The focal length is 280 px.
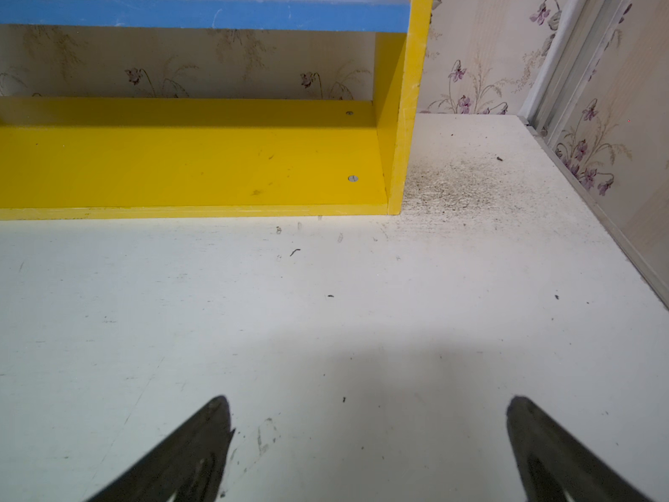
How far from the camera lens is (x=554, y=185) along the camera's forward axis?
272 mm

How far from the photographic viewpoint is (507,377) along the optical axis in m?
0.164

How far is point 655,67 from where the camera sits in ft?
0.840

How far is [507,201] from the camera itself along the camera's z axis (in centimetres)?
26.1

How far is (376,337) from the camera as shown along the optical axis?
0.612ft

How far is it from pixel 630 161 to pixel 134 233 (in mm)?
506

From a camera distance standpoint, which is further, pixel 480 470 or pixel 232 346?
pixel 232 346

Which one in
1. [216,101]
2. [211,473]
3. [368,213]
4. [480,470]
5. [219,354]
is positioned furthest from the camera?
[216,101]

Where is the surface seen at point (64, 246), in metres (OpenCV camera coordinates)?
(-0.213, -0.004, 0.254)

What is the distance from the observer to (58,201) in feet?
0.900

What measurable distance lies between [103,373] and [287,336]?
0.351 ft

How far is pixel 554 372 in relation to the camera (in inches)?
6.44

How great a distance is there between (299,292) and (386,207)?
0.345 feet

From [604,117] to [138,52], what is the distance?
0.597 metres

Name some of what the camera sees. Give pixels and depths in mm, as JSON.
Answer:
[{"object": "blue board", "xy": [174, 17], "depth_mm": 160}]

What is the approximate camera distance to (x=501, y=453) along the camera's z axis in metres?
0.142

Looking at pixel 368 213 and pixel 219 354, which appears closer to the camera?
pixel 219 354

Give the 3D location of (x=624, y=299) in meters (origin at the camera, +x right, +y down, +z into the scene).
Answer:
(0.218, 0.034, 0.189)
